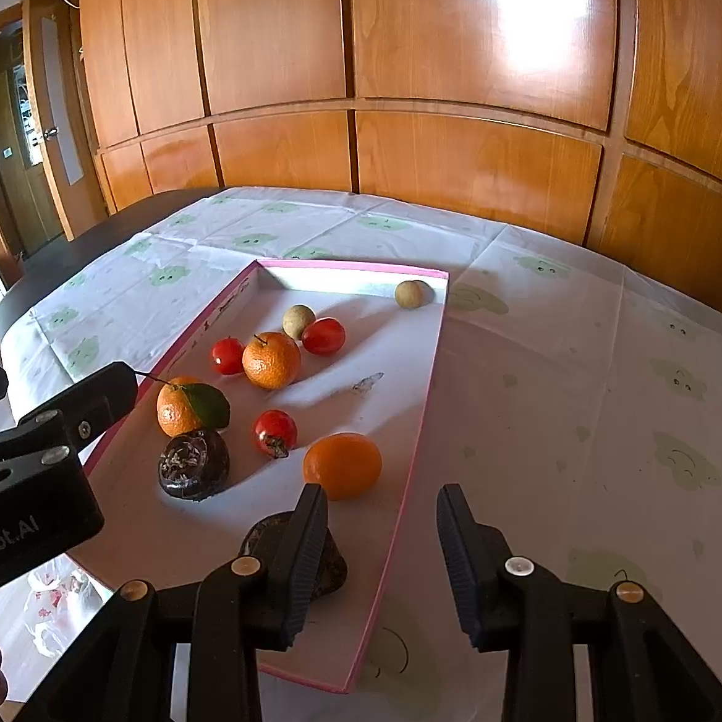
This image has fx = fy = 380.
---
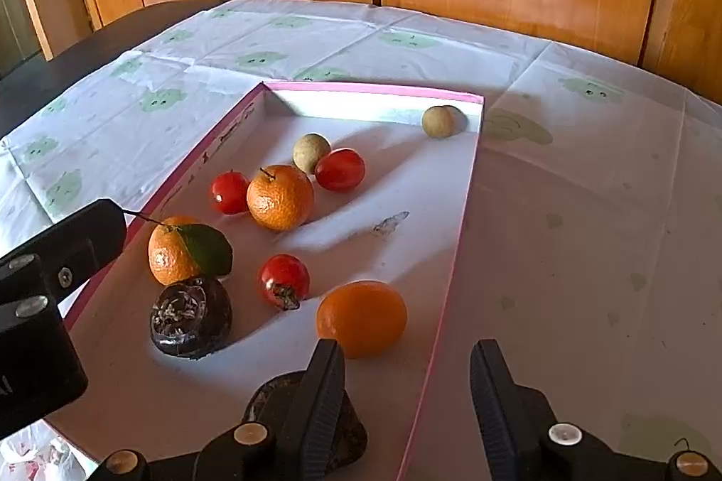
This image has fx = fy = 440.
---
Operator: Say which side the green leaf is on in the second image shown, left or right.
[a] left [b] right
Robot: [a]
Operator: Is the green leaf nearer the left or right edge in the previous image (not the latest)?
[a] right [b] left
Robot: [b]
